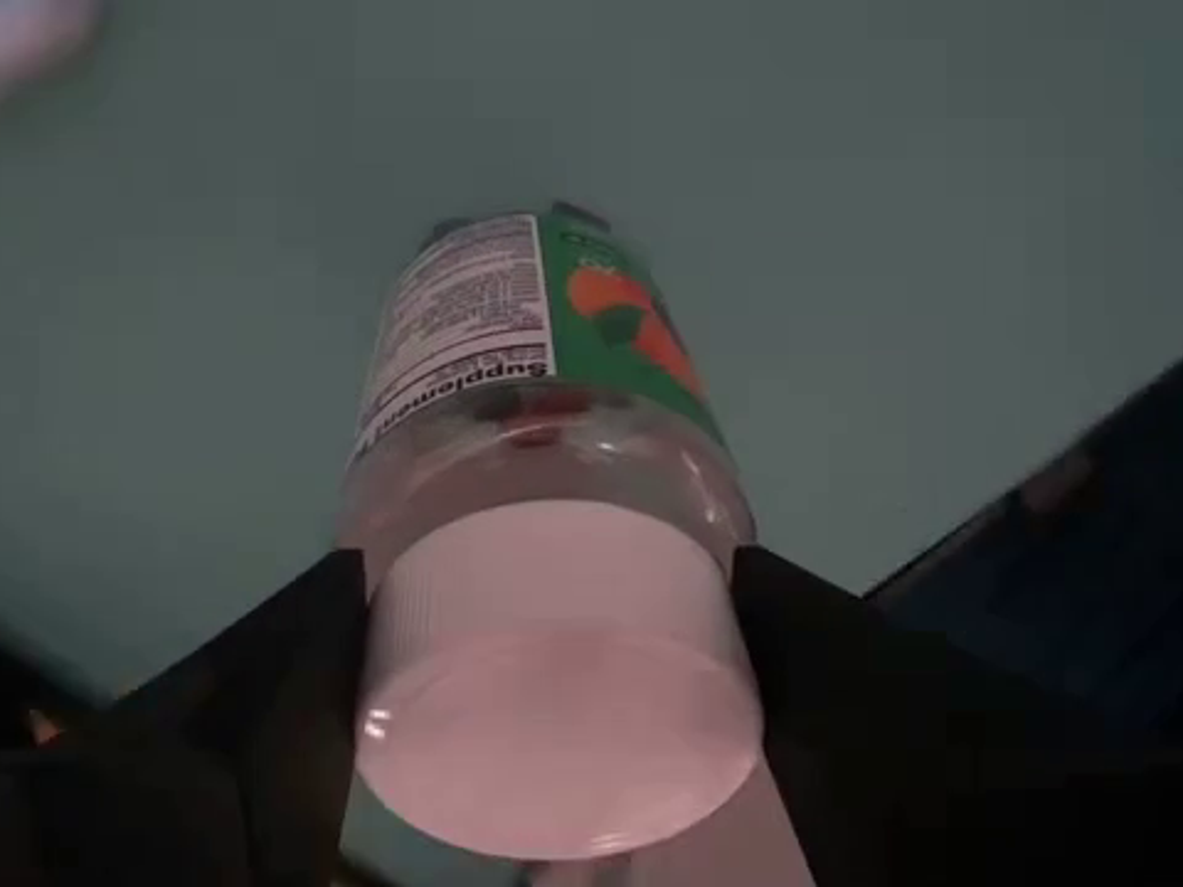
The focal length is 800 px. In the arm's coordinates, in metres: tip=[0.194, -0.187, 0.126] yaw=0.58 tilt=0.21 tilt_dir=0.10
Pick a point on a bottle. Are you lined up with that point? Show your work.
Bottle: pixel (548, 521)
Where the gripper would land: (553, 589)
Error right in the picture ≈ -0.004 m
Error up in the picture ≈ 0.018 m
Picture right, in the arm's axes = (cos(yaw), sin(yaw)) = (cos(0.58), sin(0.58)) = (0.836, 0.548)
Picture up, in the arm's axes = (-sin(yaw), cos(yaw)) = (-0.548, 0.836)
Move = error right × picture right + error up × picture up = -0.004 × (0.836, 0.548) + 0.018 × (-0.548, 0.836) = (-0.013, 0.013) m
New position = tip + move = (0.194, -0.187) + (-0.013, 0.013) = (0.181, -0.174) m
Distance to move = √((-0.013)² + 0.013²) = 0.018 m
Lined up (within 0.02 m)? 0.018 < 0.02, so yes
